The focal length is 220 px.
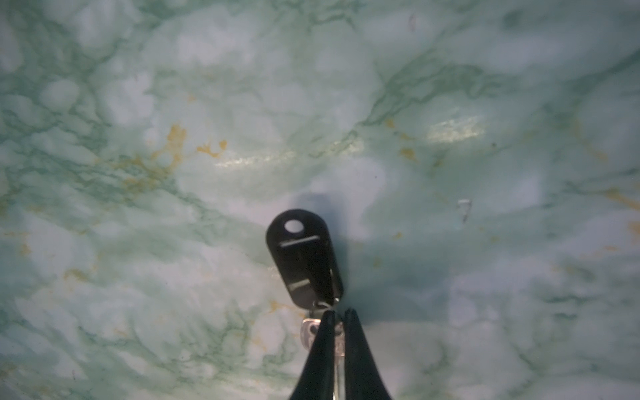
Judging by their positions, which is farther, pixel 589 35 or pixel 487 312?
pixel 487 312

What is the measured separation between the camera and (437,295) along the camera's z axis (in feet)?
0.284

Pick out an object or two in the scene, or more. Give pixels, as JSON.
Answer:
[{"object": "small silver metal key", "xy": [308, 329]}]

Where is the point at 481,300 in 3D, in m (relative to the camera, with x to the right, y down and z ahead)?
(0.053, 0.037, 0.084)

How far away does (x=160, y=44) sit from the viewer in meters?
0.078

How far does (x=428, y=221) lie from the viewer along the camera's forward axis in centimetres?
7.8

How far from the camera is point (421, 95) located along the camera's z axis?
0.220ft

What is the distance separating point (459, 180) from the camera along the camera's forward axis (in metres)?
0.072

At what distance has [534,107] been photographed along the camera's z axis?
62 millimetres

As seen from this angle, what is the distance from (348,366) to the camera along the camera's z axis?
0.065 m

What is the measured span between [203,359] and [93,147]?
0.119 m

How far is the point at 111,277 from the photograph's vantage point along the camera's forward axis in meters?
0.125

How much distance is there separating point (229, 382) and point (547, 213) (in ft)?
0.574

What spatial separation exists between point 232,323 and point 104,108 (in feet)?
0.350

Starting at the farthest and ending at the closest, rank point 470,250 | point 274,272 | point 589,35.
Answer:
1. point 274,272
2. point 470,250
3. point 589,35

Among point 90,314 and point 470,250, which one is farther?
point 90,314

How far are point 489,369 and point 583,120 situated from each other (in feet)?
0.304

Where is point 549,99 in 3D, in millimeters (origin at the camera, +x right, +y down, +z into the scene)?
(58, -24, 61)
